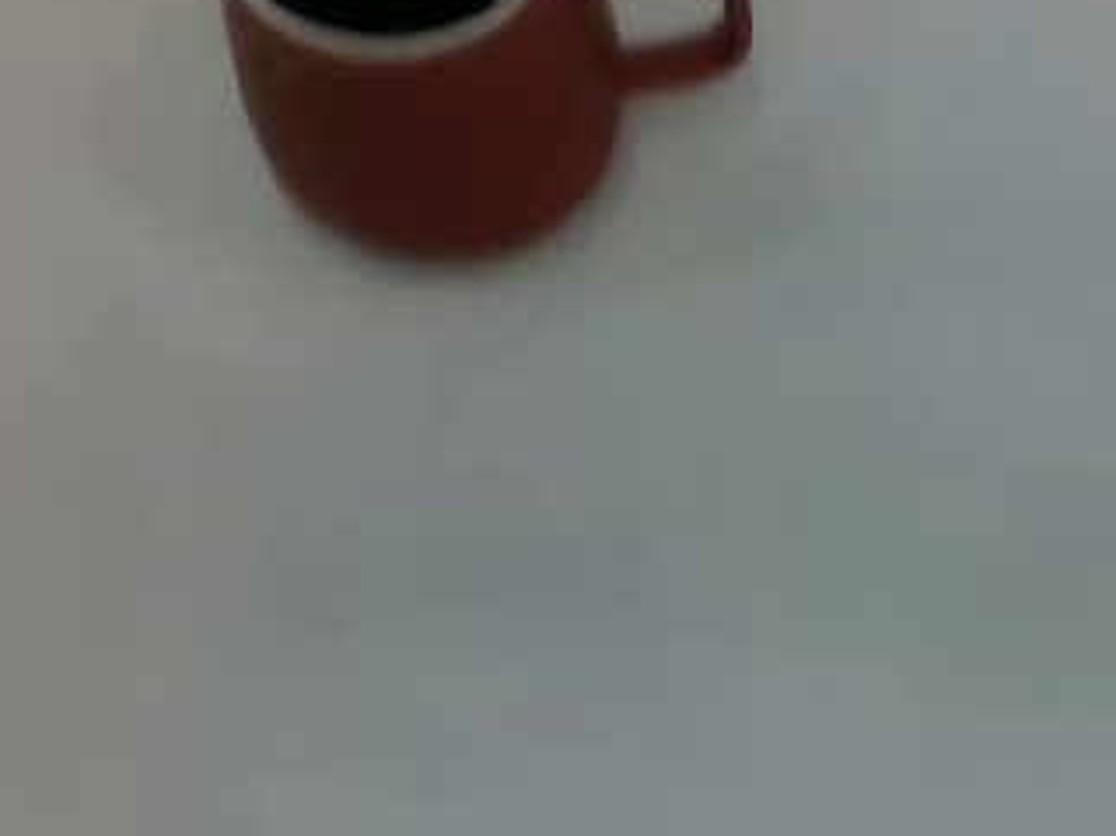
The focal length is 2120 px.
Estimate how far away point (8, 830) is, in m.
0.507
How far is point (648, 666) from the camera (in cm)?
52.6
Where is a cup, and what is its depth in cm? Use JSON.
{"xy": [425, 113], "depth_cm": 50.2}
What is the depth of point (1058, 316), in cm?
56.4
